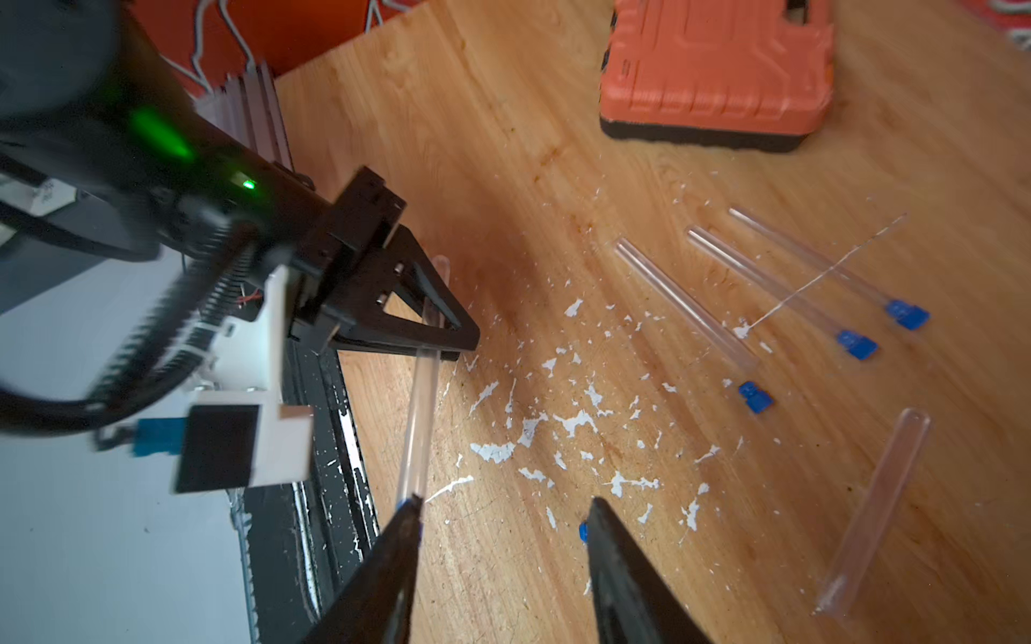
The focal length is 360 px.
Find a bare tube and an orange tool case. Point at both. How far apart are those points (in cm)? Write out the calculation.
Bare tube: pixel (868, 526), depth ≈ 25.1 cm
Orange tool case: pixel (714, 70), depth ≈ 32.8 cm
Offset across the image ≈ 35.0 cm
Depth offset = 32.8 − 25.1 = 7.7 cm
Total distance = √(offset across the image² + depth offset²) = √(35.0² + 7.7²) = 35.8 cm
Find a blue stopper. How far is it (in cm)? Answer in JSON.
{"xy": [910, 316], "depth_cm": 28.2}
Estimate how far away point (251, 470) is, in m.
0.148
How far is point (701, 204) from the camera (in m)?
0.349
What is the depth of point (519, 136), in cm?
41.3
